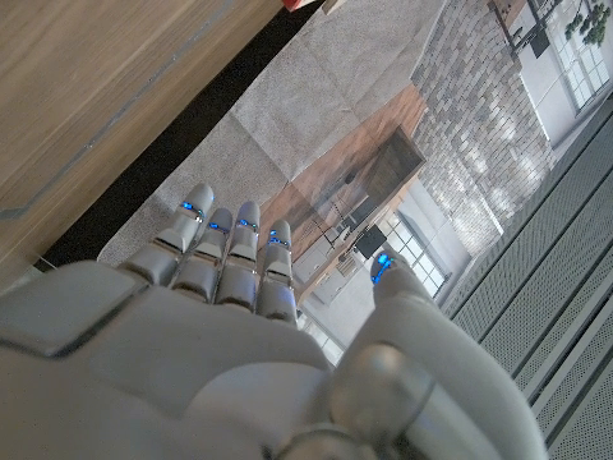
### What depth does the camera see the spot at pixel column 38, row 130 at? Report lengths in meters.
Looks like 0.254 m.

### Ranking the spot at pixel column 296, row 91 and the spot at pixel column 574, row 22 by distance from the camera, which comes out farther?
The spot at pixel column 574, row 22 is the more distant one.

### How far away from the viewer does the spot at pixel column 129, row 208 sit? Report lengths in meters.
I'd estimate 0.597 m.

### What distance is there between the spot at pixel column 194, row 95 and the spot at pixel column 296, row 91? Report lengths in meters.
It's about 0.223 m.

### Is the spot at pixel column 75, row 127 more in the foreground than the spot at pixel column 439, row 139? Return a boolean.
True

